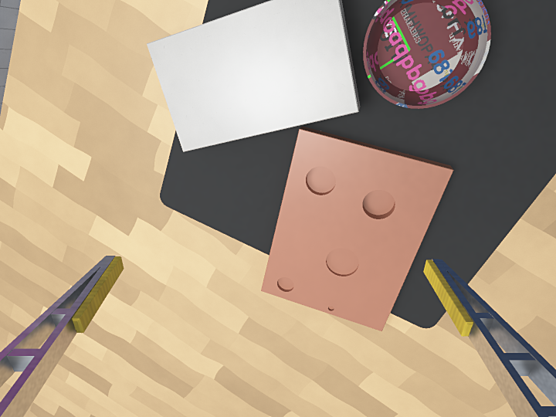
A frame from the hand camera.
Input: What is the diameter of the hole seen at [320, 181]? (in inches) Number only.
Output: 1.2
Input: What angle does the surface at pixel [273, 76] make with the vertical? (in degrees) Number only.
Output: 90
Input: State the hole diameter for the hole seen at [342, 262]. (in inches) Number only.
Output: 1.4
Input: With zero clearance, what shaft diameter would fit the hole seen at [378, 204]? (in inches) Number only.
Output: 1.3
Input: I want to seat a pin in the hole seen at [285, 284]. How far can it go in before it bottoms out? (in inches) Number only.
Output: 0.2
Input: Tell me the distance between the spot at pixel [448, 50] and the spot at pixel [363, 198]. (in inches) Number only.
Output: 5.9
